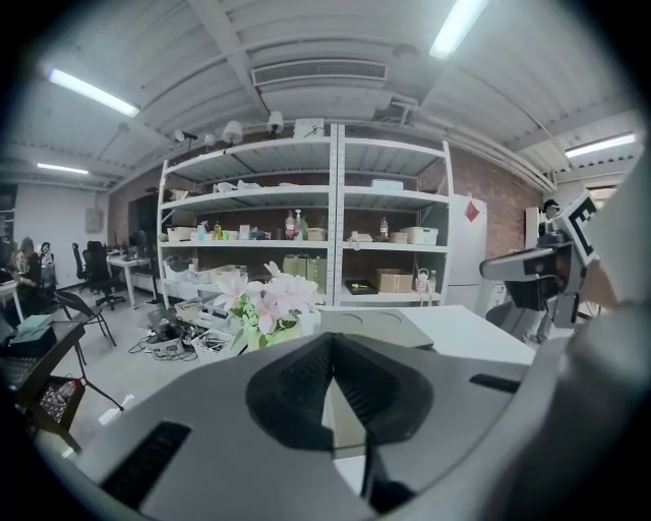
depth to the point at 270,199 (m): 1.36
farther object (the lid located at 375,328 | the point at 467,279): point at 467,279
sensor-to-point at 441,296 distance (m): 1.15
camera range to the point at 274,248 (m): 1.79
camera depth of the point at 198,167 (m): 1.20
